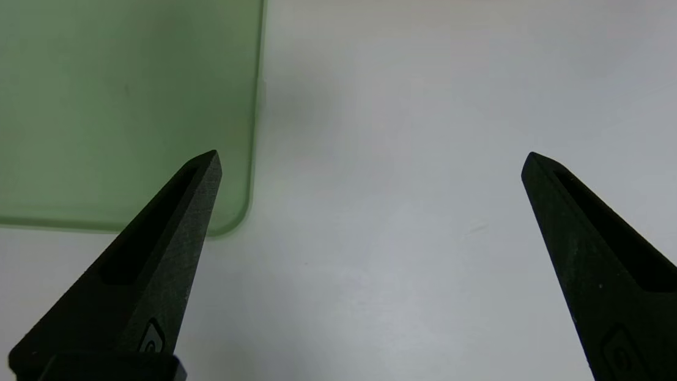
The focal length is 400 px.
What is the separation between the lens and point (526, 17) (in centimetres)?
35.8

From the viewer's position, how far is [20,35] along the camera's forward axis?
316 millimetres

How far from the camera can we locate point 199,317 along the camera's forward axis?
0.334 meters

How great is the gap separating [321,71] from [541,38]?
20.5 cm

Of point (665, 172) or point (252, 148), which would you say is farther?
point (665, 172)

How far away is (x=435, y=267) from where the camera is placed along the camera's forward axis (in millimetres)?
352

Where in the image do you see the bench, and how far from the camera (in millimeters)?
(406,266), 349 millimeters

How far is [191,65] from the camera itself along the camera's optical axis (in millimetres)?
329

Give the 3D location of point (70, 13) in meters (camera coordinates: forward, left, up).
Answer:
(0.319, 0.221, 0.146)

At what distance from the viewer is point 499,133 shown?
0.356 meters

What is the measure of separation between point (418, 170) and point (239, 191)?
0.511 feet

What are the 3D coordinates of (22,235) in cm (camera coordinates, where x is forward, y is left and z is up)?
(31.9, 25.7, -3.7)

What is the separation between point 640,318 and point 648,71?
0.406 meters

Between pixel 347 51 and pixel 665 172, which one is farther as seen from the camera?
pixel 665 172

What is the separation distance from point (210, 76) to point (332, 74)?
0.104 m

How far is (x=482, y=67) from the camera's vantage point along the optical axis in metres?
0.354

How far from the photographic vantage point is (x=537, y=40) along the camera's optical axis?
359 mm
